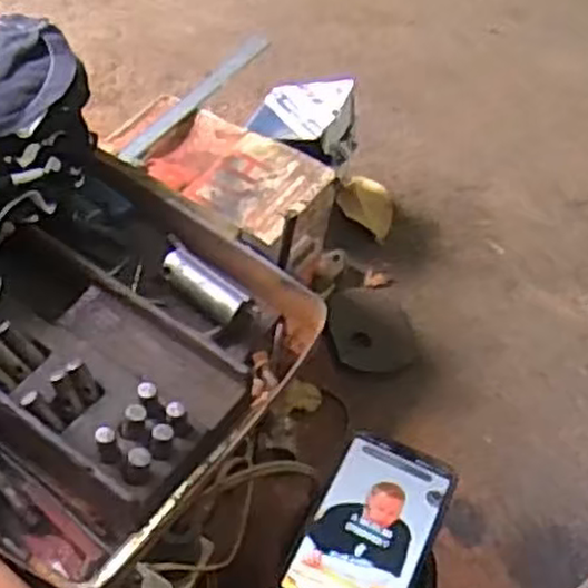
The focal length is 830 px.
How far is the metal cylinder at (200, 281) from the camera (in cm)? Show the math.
Edge pixels: (164, 257), (237, 313)
True span ≈ 5.1 cm
Span in pixels = sqrt((237 - 164)^2 + (313 - 257)^2) = 92 px
Distance = focal length * true span / span in pixels = 830 * 5.1 / 92 = 46.0 cm
